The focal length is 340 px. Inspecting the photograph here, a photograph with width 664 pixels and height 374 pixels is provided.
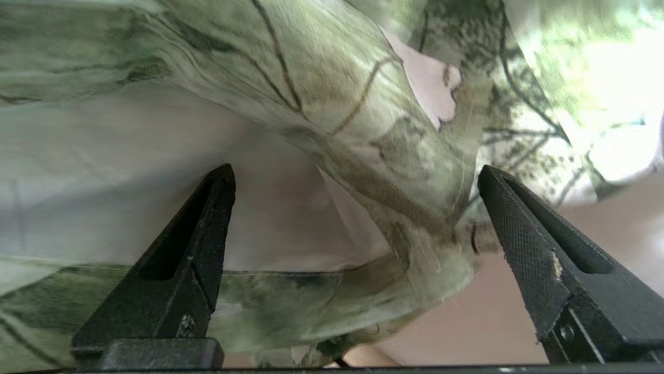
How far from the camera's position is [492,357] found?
226mm

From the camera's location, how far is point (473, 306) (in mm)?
206

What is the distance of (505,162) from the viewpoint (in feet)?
0.408

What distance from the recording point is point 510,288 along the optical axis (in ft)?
0.623

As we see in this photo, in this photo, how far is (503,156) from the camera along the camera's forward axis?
123 mm

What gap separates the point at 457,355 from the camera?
235mm
